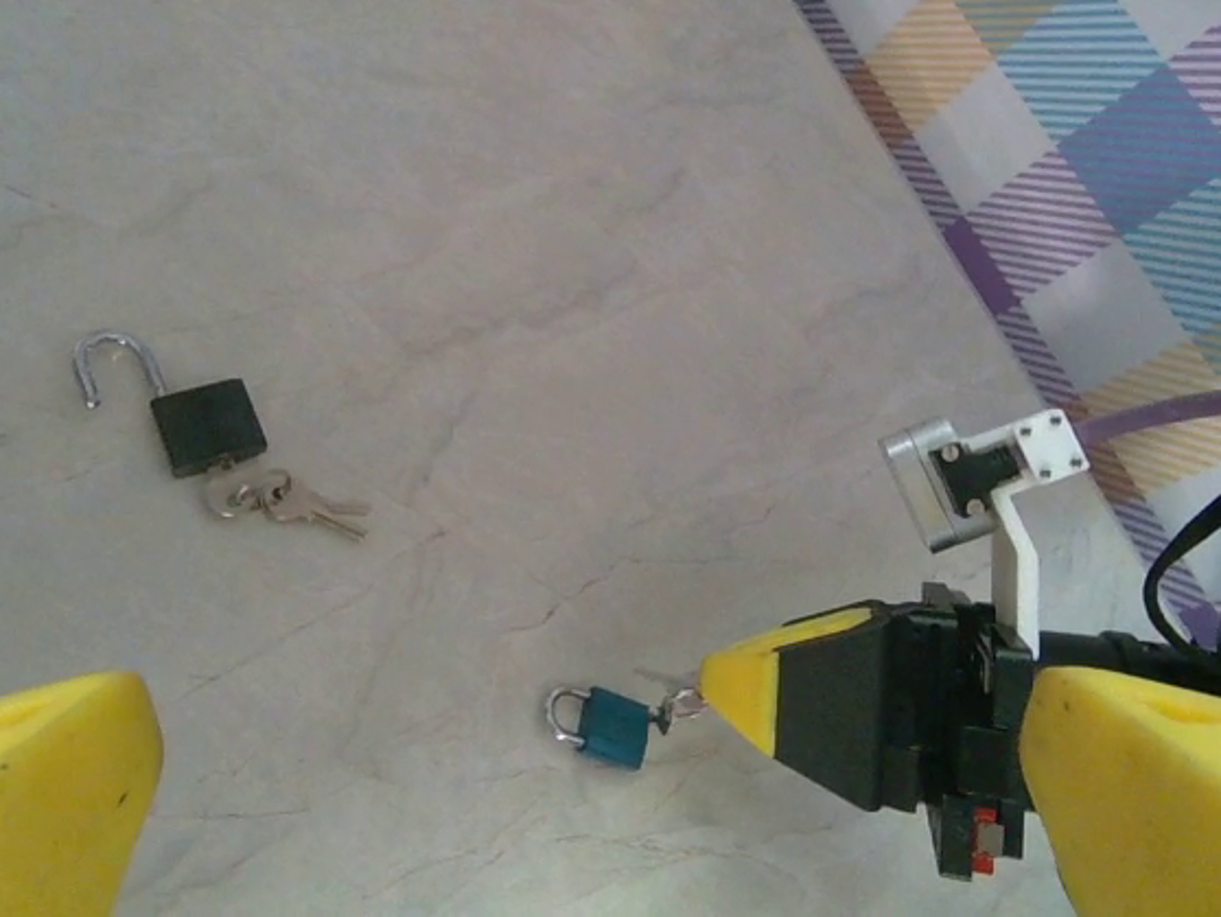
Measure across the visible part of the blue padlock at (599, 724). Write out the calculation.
True size ≈ 2.4 cm
Opposite edges: (589, 756), (610, 692)
Size in pixels = sqrt((610 - 589)^2 + (756 - 692)^2) = 67 px
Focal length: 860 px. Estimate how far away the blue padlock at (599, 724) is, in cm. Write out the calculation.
Depth = focal length * true size / size in pixels = 860 * 2.4 / 67 = 30.8 cm
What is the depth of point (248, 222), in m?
0.36
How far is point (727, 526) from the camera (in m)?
0.41
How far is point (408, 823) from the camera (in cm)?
27.9
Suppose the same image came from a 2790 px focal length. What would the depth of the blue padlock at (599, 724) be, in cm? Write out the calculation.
Depth = focal length * true size / size in pixels = 2790 * 2.4 / 67 = 99.9 cm
